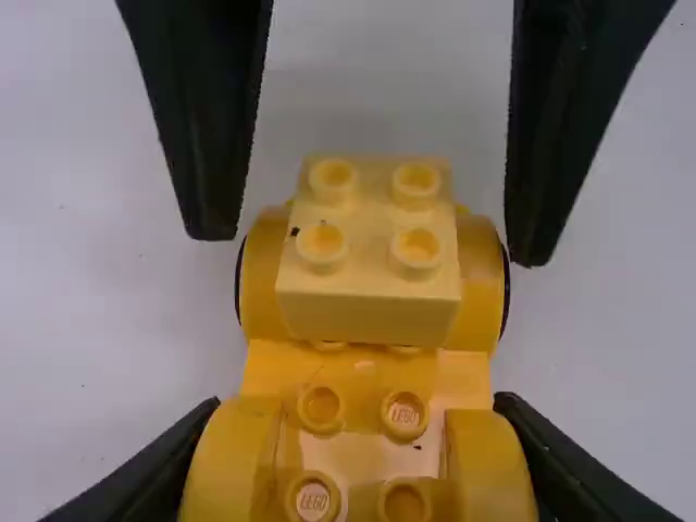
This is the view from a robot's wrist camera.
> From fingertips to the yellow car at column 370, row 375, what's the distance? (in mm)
16 mm
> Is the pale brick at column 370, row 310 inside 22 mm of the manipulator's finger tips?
No
